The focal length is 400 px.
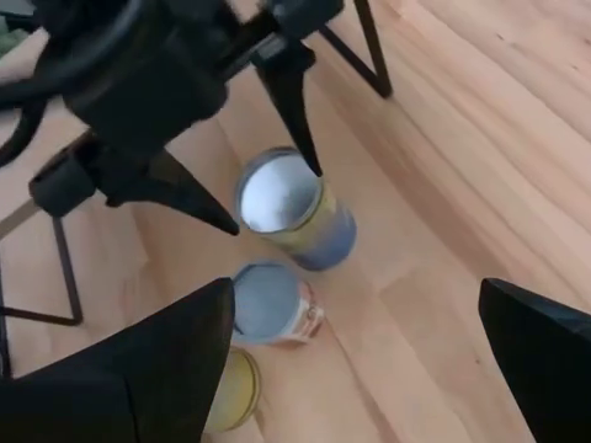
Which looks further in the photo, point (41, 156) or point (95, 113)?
point (41, 156)

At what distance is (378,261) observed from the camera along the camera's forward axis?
1.093 feet

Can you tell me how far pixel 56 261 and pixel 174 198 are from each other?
0.336 meters

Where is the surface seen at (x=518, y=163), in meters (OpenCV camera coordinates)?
(0.185, -0.048, 0.317)

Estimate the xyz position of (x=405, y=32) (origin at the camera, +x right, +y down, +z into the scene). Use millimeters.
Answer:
(117, -200, 414)

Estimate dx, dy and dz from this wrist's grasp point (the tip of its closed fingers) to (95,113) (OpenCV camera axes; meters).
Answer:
(-0.090, -0.058, 0.041)

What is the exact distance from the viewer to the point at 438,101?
367 mm

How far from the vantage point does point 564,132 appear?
1.019ft

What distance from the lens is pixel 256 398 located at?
0.329 metres

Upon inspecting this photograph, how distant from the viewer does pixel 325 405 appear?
30.7 cm

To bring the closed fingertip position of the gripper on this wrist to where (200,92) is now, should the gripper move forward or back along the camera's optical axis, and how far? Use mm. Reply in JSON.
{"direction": "forward", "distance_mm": 48}

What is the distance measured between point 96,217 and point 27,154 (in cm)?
17.4

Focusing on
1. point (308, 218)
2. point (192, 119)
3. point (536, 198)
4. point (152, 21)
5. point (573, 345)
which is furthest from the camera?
point (536, 198)

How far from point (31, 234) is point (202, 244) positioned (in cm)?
26.3

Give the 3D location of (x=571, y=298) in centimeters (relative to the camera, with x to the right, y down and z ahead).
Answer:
(19.6, 5.4, 26.7)

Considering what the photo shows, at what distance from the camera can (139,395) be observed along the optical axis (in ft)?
0.211

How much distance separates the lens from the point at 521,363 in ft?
0.279

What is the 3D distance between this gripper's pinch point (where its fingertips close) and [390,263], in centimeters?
22.9

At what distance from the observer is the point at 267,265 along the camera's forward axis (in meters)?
0.312

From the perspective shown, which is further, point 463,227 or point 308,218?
point 463,227

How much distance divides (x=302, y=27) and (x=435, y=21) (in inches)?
11.04

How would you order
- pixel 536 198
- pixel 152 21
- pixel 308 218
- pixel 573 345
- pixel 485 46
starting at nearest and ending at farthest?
1. pixel 573 345
2. pixel 152 21
3. pixel 308 218
4. pixel 536 198
5. pixel 485 46

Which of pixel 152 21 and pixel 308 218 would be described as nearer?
pixel 152 21

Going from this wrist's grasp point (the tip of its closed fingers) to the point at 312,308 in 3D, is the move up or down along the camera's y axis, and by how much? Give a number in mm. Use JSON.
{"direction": "down", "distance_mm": 49}

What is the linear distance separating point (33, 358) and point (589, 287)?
20.79 inches

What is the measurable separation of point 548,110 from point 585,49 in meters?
0.068

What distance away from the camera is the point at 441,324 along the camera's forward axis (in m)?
0.296
